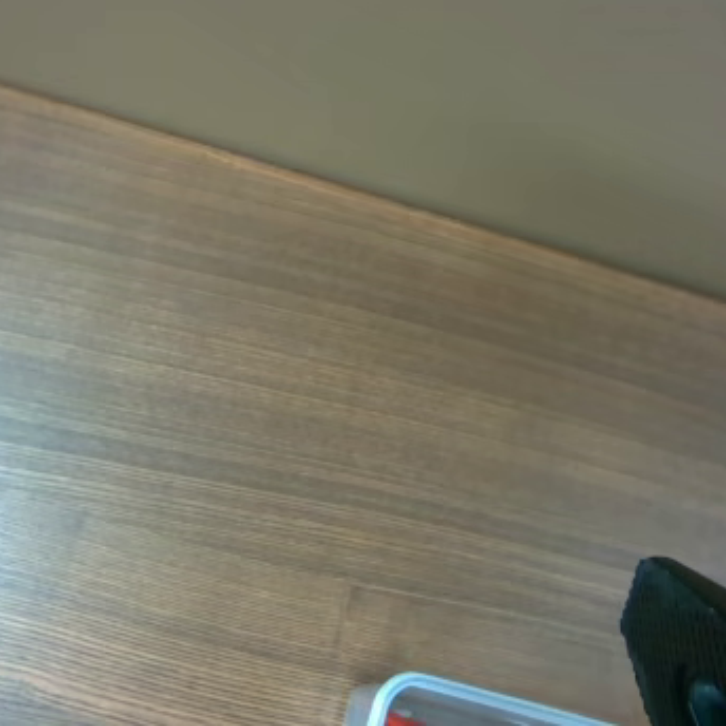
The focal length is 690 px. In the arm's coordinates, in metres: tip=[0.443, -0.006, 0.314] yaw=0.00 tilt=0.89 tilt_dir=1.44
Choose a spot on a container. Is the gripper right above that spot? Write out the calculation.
Container: at (414, 691)
Spot straight below the gripper: (214, 637)
Gap right in the picture ≈ 0.090 m
Gap up in the picture ≈ -0.023 m
Picture right, in the arm's axes = (cos(yaw), sin(yaw)) = (cos(0.00), sin(0.00)) = (1.000, 0.000)
Picture up, in the arm's axes = (-sin(yaw), cos(yaw)) = (0.000, 1.000)
Move = gap right * picture right + gap up * picture up = 0.090 * (1.000, 0.000) + (-0.023) * (0.000, 1.000) = (0.090, -0.023) m
Target = tip + move = (0.443, -0.006) + (0.090, -0.023) = (0.533, -0.029) m
Length of the move = sqrt(0.090^2 + (-0.023)^2) = 0.093 m
Lined up (within 0.02 m)? 0.093 >= 0.02, so no
